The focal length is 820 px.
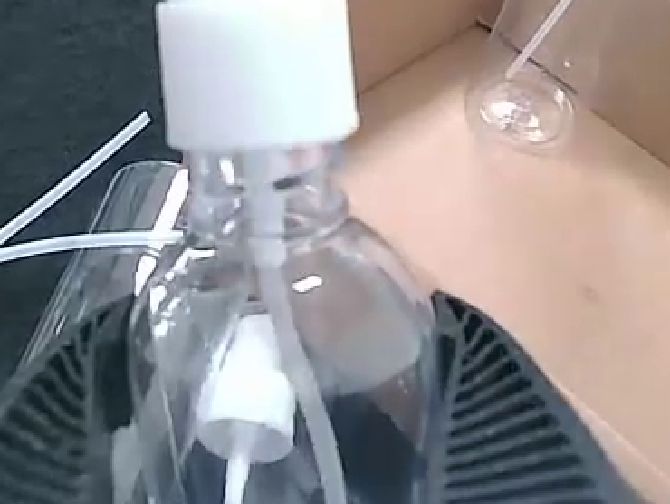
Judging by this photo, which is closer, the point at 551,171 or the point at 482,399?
the point at 482,399

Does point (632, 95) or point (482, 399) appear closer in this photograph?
point (482, 399)

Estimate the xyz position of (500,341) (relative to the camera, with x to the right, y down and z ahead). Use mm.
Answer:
(22, 12, 113)

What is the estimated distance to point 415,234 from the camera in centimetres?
24.0

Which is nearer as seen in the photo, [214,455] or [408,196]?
[214,455]

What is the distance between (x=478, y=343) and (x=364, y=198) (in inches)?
5.19

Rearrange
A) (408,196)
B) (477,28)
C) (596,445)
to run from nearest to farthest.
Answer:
(596,445) < (408,196) < (477,28)

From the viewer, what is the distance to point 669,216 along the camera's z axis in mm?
262

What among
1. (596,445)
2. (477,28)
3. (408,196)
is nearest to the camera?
(596,445)

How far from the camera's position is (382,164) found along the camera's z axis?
0.25m

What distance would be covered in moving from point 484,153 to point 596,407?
0.272ft

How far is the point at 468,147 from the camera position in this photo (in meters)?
0.26

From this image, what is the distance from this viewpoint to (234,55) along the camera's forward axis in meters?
0.08

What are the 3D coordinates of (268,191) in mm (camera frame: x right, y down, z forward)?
(-7, -7, 93)

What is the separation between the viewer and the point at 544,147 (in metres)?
0.27

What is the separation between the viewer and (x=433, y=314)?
0.12 metres

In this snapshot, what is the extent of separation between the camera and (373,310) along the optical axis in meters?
0.11

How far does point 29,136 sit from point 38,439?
0.16 metres

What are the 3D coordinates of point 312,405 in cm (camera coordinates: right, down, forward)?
(-0.3, 1.9, 10.4)

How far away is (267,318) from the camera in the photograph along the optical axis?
10.1cm
